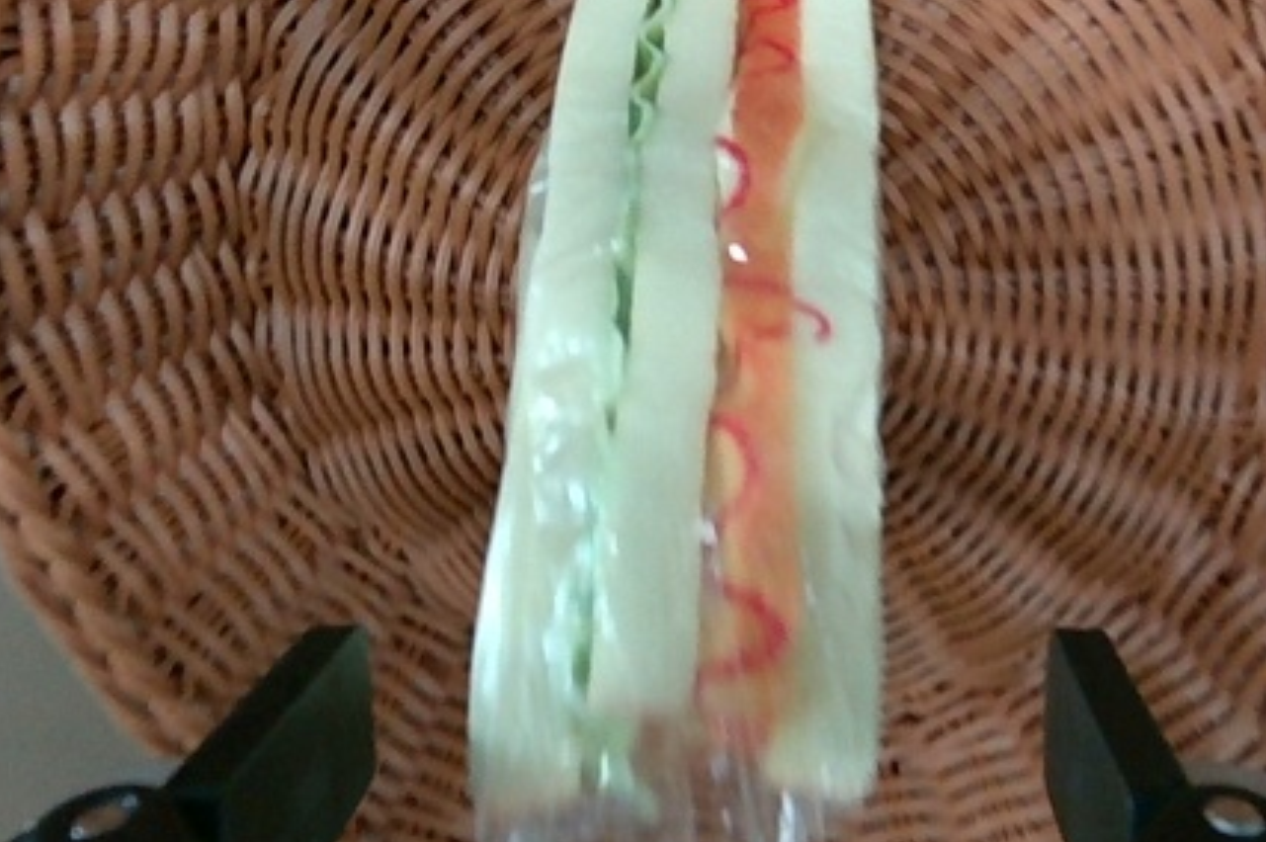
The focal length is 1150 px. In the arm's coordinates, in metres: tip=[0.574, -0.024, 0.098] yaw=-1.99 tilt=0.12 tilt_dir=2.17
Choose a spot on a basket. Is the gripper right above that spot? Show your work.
Basket: pixel (1252, 99)
Going straight down, the gripper lands at: (717, 647)
Offset right in the image ≈ 0.096 m
Offset up in the image ≈ 0.067 m
Image right, in the arm's axes = (cos(yaw), sin(yaw)) = (cos(-1.99), sin(-1.99)) = (-0.407, -0.913)
Image up, in the arm's axes = (-sin(yaw), cos(yaw)) = (0.913, -0.407)
Move = offset right × image right + offset up × image up = 0.096 × (-0.407, -0.913) + 0.067 × (0.913, -0.407) = (0.022, -0.115) m
Target = tip + move = (0.574, -0.024) + (0.022, -0.115) = (0.596, -0.139) m
Distance to move = √(0.022² + (-0.115)²) = 0.117 m
Lined up (within 0.02 m)? 0.117 ≥ 0.02, so no
